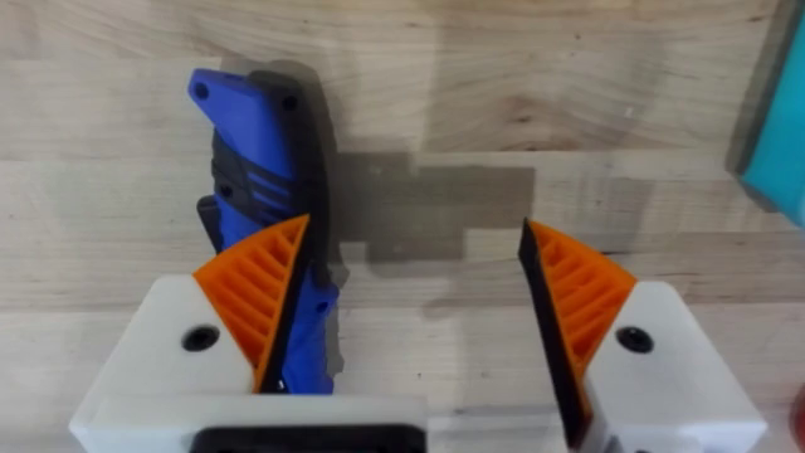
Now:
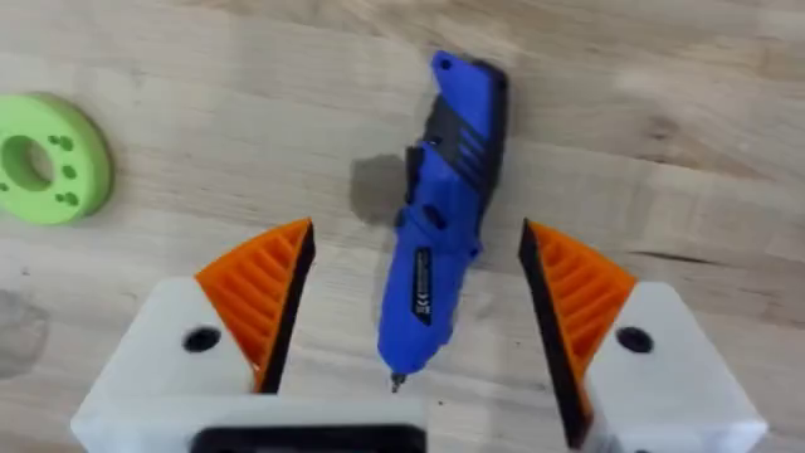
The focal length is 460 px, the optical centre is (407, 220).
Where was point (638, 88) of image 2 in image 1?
[481, 64]
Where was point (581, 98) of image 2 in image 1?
[413, 90]
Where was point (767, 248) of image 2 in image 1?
[679, 225]
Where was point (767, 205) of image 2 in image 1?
[670, 177]
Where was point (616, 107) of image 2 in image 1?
[460, 93]
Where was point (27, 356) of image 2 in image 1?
out of view
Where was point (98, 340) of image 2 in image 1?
out of view
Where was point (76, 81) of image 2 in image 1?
out of view
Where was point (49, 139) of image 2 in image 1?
out of view
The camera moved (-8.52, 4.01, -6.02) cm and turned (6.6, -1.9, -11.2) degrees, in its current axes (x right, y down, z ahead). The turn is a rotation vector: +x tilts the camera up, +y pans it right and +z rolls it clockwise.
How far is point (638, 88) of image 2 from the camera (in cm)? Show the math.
Same point in image 1: (481, 64)
Lens distortion: small
Corrected for the turn = (481, 64) rotated by (-6.6, 1.9, 11.2) degrees = (517, 138)
Parallax in x = 517 − 638 = -121 px
Pixels from centre = 517 − 407 = 110 px
Depth = (focal length × move right − pixels from centre × move ahead) / parallax = (460 × (-8.52) − 110 × (-6.02)) / (-121) = (-3919.2 − (-662.2)) / (-121) = -3257 / (-121) = 26.9 cm
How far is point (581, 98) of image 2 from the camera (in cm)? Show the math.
Same point in image 1: (413, 90)
Lens distortion: small
Corrected for the turn = (413, 90) rotated by (-6.6, 1.9, 11.2) degrees = (447, 150)
Parallax in x = 447 − 581 = -134 px
Pixels from centre = 447 − 407 = 40 px
Depth = (focal length × move right − pixels from centre × move ahead) / parallax = (460 × (-8.52) − 40 × (-6.02)) / (-134) = (-3919.2 − (-240.8)) / (-134) = -3678.4 / (-134) = 27.5 cm
